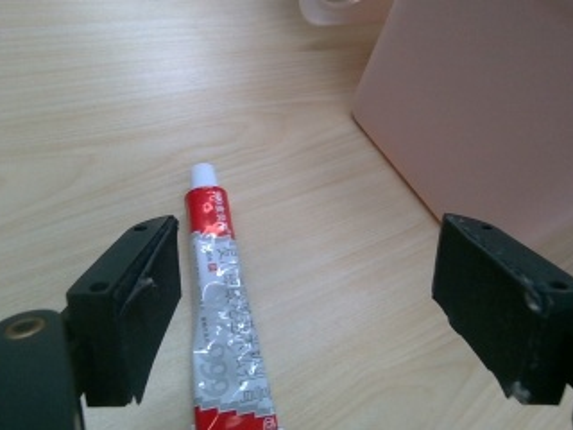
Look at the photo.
Measured from the camera, point (x=210, y=56) is 27.8 centimetres away.
Subtracting the depth of point (x=128, y=387) from that of point (x=443, y=400) gives 11.3 centimetres.
The z-distance from the camera to point (x=532, y=407) is 19.0 centimetres.
